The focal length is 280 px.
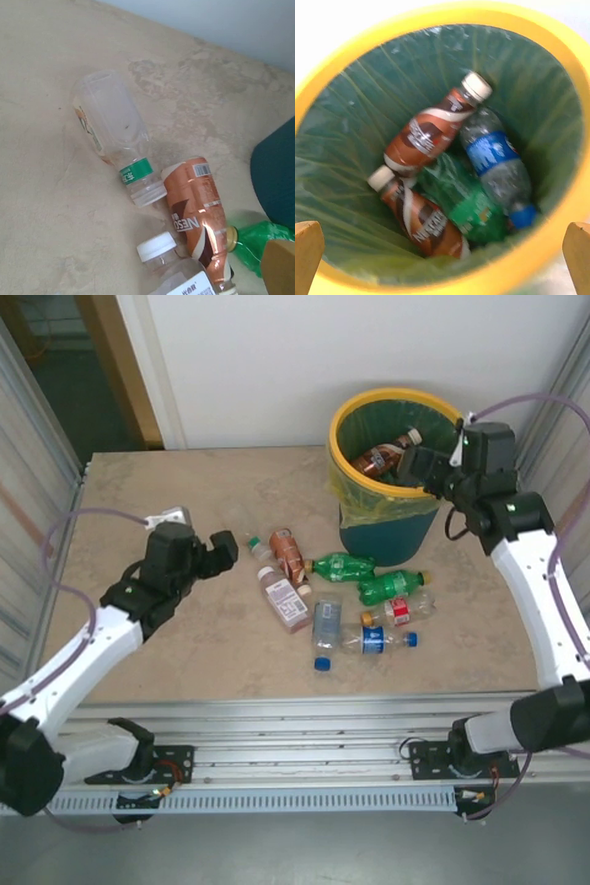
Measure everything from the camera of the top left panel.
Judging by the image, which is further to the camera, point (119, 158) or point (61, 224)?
point (119, 158)

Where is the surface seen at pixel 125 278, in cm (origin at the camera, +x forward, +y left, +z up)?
(28.8, 2.4, -13.8)

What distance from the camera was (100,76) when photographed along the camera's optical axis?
0.322 m

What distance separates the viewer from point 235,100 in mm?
527

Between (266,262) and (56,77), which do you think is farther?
(56,77)

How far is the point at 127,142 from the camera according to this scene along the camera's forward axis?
30.6 cm

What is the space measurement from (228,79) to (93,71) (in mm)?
272

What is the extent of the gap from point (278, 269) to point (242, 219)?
33.2 cm

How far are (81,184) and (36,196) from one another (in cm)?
5.3

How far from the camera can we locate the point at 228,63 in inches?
22.80

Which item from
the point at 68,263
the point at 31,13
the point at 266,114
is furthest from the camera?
the point at 266,114

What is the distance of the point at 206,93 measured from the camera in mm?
500

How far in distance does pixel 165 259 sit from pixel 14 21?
38.6cm

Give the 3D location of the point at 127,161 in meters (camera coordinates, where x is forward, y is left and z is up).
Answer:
(0.310, 0.022, -0.016)

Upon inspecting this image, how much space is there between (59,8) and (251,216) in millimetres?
440

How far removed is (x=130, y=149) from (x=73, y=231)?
0.108 meters

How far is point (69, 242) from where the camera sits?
0.920 ft

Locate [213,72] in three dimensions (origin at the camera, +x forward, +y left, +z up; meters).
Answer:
(0.541, -0.122, 0.141)

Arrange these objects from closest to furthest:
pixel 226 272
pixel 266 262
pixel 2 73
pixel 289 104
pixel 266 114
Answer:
pixel 266 262 → pixel 226 272 → pixel 2 73 → pixel 266 114 → pixel 289 104

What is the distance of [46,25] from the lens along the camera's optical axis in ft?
1.366

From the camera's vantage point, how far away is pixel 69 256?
0.899 ft

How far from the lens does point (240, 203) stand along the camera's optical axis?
0.409 m

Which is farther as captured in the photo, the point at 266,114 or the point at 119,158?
the point at 266,114
